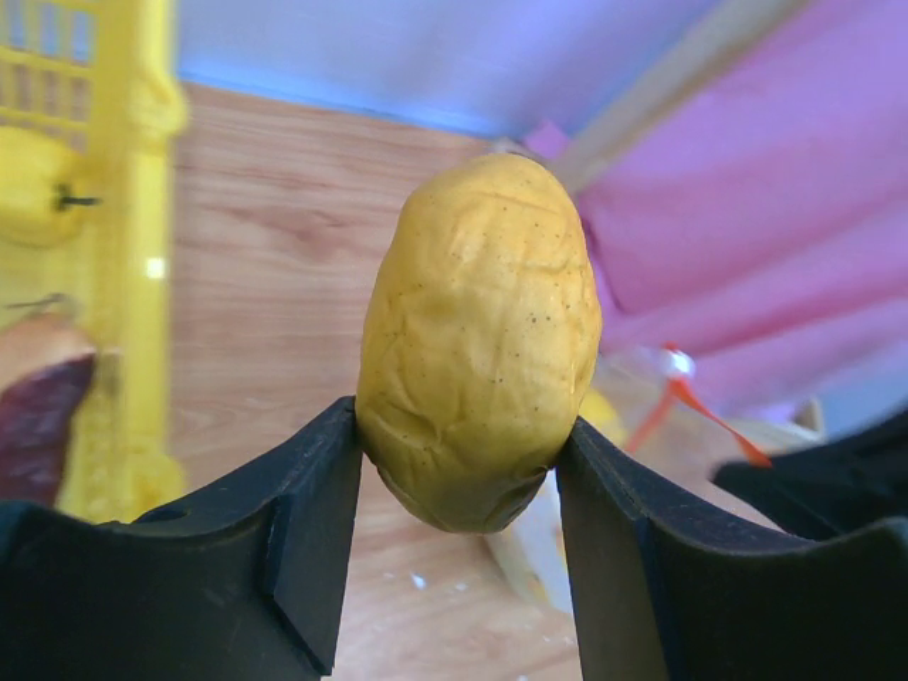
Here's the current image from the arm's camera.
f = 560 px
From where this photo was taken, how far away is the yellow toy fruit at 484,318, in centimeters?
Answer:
11.4 centimeters
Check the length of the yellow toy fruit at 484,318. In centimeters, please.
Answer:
8.8 centimeters
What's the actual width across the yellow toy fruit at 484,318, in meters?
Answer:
0.053 meters
